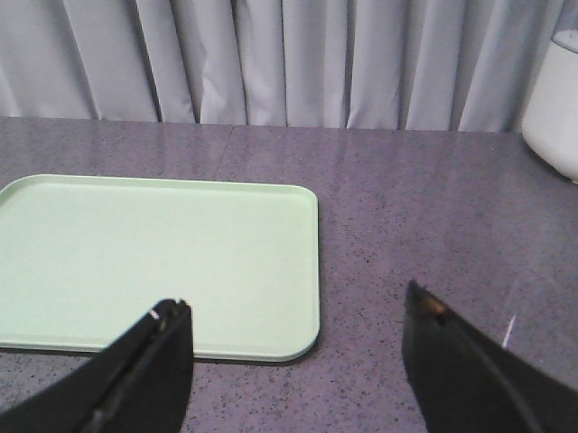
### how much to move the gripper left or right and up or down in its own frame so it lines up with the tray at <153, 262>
13.5 cm to the left, then 13.4 cm down

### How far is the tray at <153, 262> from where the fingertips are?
~34.8 cm

